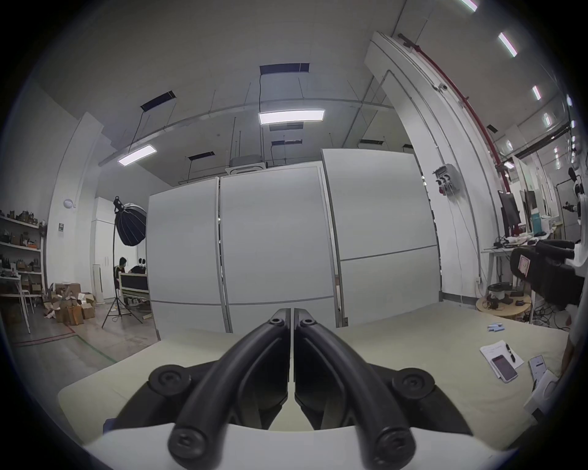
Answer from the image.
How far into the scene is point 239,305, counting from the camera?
1.43 meters
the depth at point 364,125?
4.85 meters
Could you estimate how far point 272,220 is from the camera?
1.53 meters
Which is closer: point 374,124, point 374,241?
point 374,241
